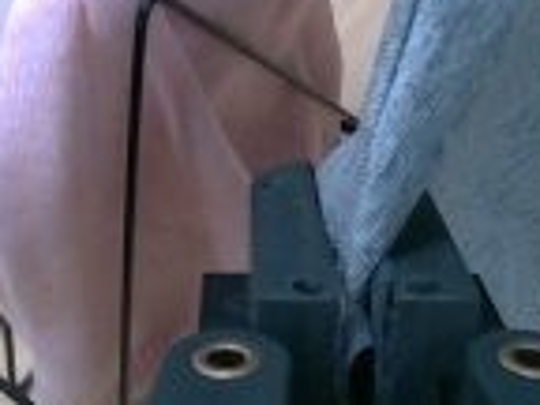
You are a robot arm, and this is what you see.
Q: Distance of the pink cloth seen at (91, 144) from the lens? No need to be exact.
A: 22cm.
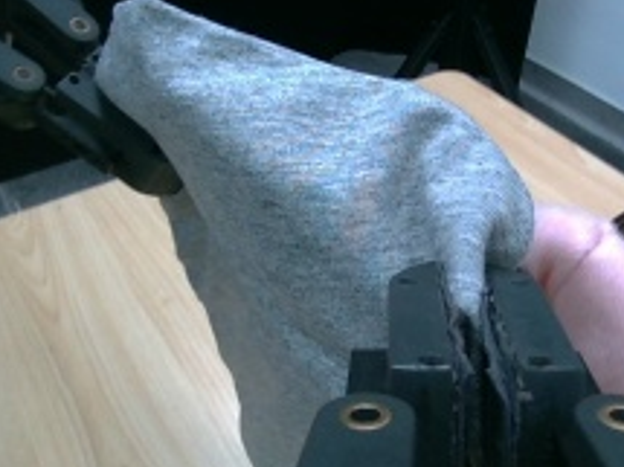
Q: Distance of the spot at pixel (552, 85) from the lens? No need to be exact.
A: 172cm.
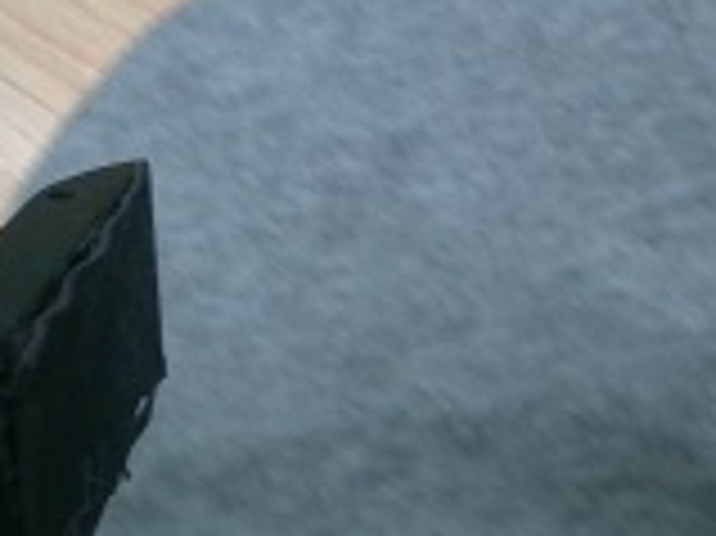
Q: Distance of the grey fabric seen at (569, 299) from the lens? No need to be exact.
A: 14cm.
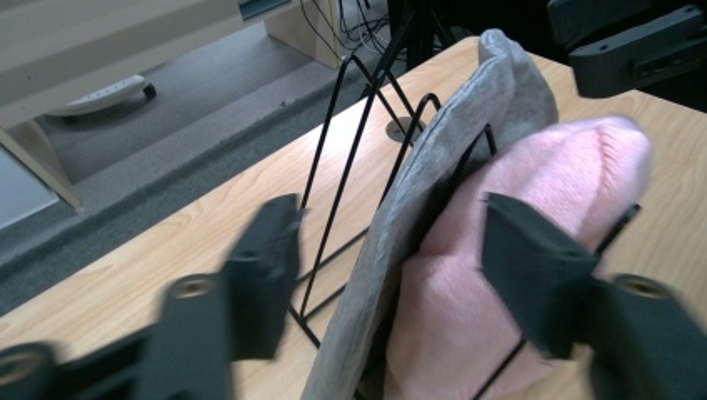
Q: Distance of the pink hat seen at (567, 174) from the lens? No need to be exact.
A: 12cm.
